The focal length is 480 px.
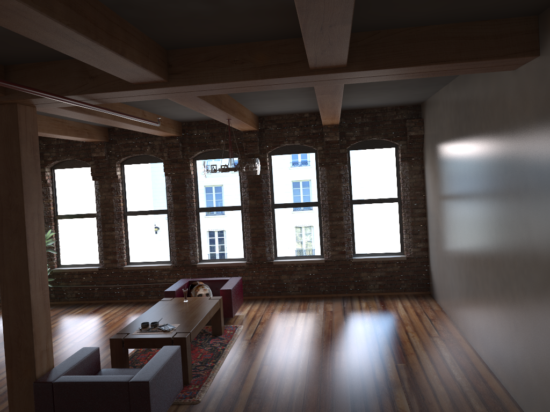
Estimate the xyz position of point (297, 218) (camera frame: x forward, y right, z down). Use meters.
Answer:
(8.97, 0.43, 0.64)

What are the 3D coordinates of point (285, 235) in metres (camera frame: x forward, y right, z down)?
(9.00, 0.20, 0.98)

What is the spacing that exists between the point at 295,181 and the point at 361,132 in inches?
59.3

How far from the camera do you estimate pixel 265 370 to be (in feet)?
18.4

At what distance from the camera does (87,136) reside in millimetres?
8375

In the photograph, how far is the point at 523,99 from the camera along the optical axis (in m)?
3.97

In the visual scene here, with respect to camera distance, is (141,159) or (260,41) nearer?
(260,41)

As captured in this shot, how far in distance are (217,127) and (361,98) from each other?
2.90 metres

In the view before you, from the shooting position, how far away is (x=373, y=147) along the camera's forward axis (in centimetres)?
874

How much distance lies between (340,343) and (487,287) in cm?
209

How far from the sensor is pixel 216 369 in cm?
568

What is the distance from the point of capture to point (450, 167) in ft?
21.6

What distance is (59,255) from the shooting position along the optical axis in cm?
956

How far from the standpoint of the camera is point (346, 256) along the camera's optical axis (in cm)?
872

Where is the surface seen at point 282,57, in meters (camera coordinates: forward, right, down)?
(3.84, 0.06, -1.03)

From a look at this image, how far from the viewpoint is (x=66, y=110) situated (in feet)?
16.8

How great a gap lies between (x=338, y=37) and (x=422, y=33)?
1.12 m

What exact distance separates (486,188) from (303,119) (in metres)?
4.20

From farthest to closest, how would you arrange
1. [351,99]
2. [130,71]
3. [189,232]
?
[189,232], [351,99], [130,71]

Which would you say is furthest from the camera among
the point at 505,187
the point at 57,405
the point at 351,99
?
the point at 351,99

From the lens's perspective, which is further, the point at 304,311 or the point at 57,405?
the point at 304,311

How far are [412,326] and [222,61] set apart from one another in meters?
4.87

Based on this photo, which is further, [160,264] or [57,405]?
[160,264]
